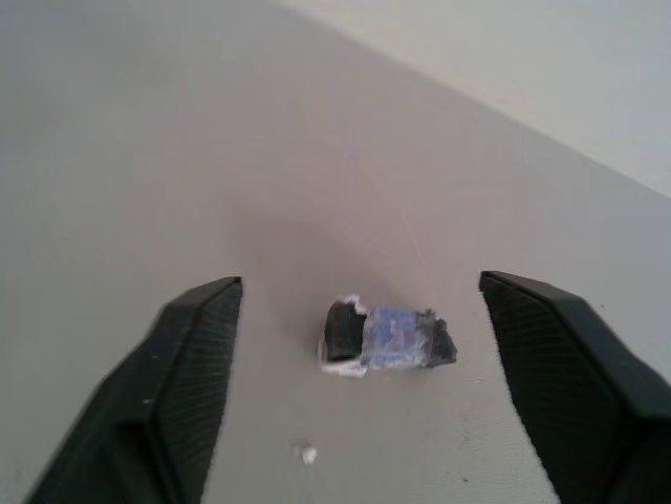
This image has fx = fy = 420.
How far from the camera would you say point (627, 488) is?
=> around 6 cm
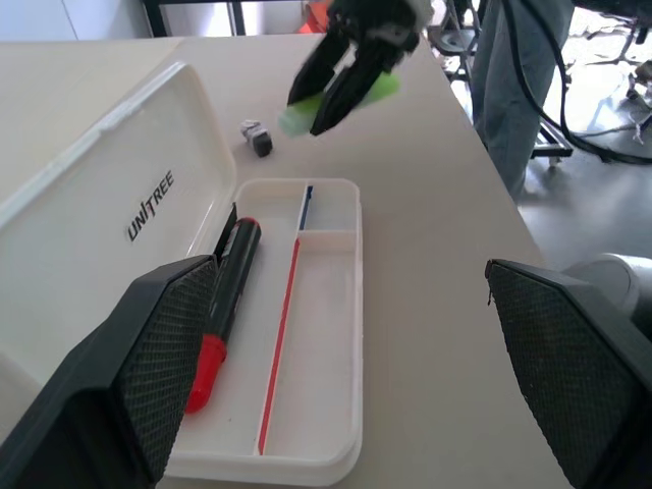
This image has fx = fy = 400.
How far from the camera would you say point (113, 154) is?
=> around 16 cm
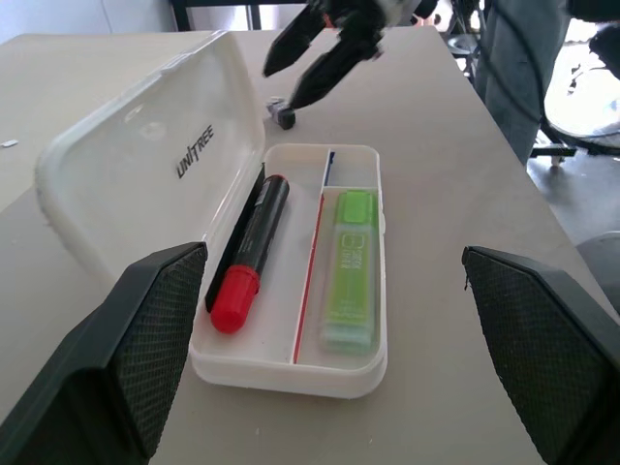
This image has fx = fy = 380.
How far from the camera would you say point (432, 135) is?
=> around 35 cm
